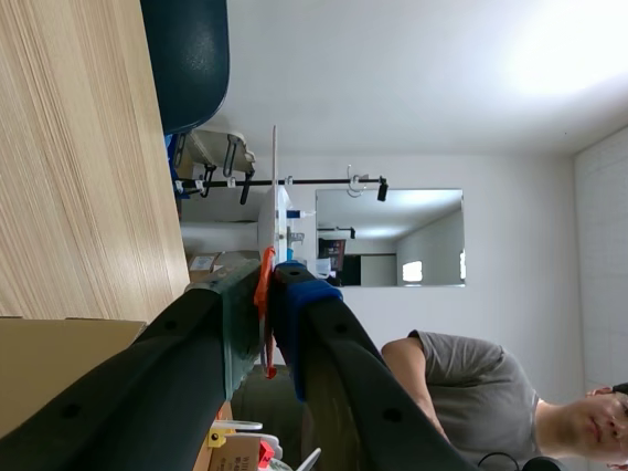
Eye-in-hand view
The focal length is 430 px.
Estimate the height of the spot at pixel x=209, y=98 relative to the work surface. Roughly 46 mm.
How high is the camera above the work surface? Roughly 186 mm.
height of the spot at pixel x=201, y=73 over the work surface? Roughly 40 mm.
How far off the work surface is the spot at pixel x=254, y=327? Roughly 167 mm.
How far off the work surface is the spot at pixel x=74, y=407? Roughly 148 mm.
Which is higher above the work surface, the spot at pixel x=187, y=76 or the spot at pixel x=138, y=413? The spot at pixel x=138, y=413.
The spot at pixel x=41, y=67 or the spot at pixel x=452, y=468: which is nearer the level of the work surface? The spot at pixel x=41, y=67.
